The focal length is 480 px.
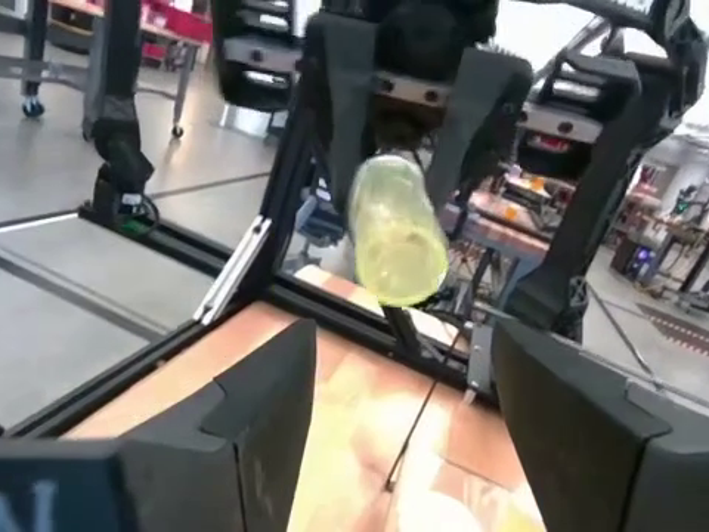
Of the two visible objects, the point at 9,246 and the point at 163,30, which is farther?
the point at 163,30

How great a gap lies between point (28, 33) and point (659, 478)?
4.368 m

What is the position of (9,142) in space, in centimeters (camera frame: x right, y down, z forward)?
(-228.9, -81.9, 320.4)

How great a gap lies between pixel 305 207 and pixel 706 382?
3900 mm

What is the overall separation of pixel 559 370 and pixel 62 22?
4.565m

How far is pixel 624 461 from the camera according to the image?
0.061 meters

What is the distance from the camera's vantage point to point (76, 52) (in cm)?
384.8

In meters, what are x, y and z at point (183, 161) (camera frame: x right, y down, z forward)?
(-1.362, -0.833, 3.862)

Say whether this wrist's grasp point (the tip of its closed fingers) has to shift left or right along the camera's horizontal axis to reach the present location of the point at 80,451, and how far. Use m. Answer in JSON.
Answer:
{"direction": "left", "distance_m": 0.033}

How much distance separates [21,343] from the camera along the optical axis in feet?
5.367

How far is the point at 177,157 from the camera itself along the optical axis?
3920mm

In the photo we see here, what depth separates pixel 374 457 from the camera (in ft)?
1.438

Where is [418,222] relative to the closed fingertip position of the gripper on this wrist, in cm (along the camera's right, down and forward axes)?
(0.5, -3.0, 2.2)

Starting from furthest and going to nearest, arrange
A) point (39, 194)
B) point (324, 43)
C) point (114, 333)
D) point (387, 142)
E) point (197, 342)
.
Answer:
point (39, 194) → point (114, 333) → point (197, 342) → point (387, 142) → point (324, 43)

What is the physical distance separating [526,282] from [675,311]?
544.5 cm

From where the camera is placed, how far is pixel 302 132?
57.7 cm

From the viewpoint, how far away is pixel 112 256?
7.982ft

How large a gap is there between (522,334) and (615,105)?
0.163 meters

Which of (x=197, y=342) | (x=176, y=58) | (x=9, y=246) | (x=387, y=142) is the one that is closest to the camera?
(x=387, y=142)

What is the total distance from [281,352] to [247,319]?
1.705ft

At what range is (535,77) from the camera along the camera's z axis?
20.9cm

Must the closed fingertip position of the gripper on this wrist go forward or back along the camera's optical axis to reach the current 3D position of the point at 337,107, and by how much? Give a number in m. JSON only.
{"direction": "forward", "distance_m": 0.083}

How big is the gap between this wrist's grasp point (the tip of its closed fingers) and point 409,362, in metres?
0.520

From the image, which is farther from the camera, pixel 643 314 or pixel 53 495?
pixel 643 314

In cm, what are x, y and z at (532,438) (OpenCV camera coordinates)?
(3.2, 3.1, 8.6)

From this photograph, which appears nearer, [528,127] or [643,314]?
[528,127]

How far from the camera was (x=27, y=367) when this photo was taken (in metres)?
1.537
